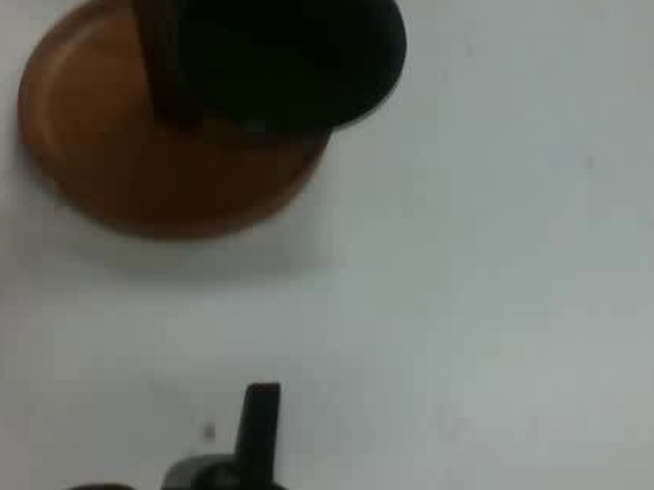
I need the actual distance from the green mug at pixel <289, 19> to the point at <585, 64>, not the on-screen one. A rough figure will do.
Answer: Approx. 7 in
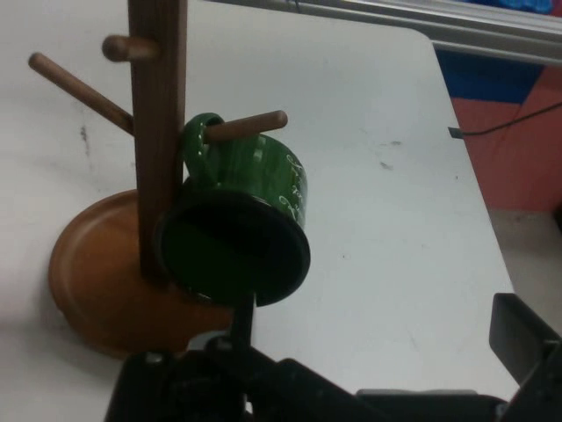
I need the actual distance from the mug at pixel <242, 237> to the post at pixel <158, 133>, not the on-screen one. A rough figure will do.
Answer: Approx. 4 in
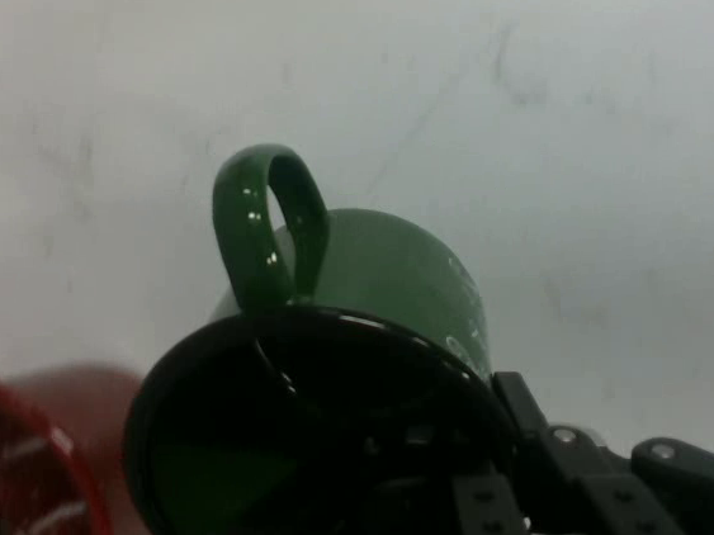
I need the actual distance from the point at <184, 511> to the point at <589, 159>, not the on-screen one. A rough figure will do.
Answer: Approx. 8 in
